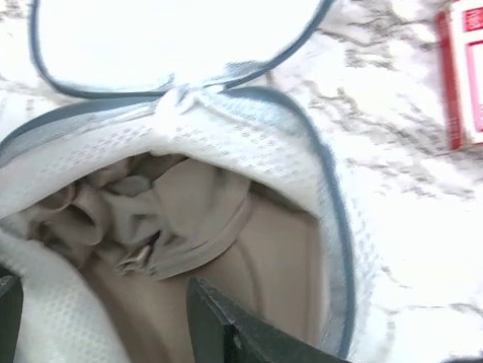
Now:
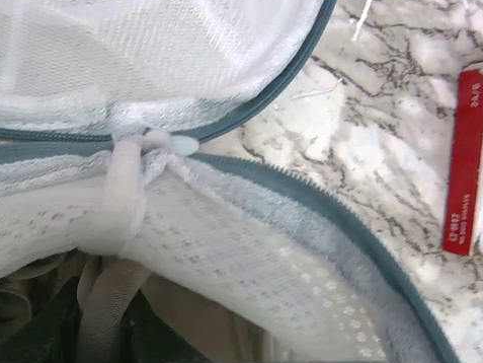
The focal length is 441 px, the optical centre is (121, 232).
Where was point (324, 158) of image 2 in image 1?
[335, 95]
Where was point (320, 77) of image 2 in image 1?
[322, 40]
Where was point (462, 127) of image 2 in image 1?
[446, 53]
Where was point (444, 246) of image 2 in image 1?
[451, 147]
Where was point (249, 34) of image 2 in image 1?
[265, 22]
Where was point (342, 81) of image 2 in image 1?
[340, 40]
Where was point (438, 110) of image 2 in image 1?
[422, 46]
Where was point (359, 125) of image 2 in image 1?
[359, 67]
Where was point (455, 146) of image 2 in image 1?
[441, 68]
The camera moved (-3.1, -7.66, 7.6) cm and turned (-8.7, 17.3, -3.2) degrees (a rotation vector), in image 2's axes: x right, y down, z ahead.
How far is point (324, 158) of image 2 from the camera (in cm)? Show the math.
Match in image 1: (335, 95)
Lens distortion: small
Without the rotation = (335, 95) rotated by (8.7, -17.3, 3.2) degrees = (203, 43)
Shift in x = 203 − 324 = -121 px
Pixels from centre = 203 − 121 = 82 px
Depth = (focal length × move right − pixels from centre × move ahead) ÷ shift = (441 × (-3.1) − 82 × 7.6) ÷ (-121) = (-1367.1 − 623.2) ÷ (-121) = -1990.3 ÷ (-121) = 16.4 cm
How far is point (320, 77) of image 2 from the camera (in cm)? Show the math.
Match in image 1: (322, 40)
Lens distortion: small
Without the rotation = (322, 40) rotated by (8.7, -17.3, 3.2) degrees = (197, -16)
Shift in x = 197 − 320 = -123 px
Pixels from centre = 197 − 121 = 76 px
Depth = (focal length × move right − pixels from centre × move ahead) ÷ shift = (441 × (-3.1) − 76 × 7.6) ÷ (-123) = (-1367.1 − 577.6) ÷ (-123) = -1944.7 ÷ (-123) = 15.8 cm
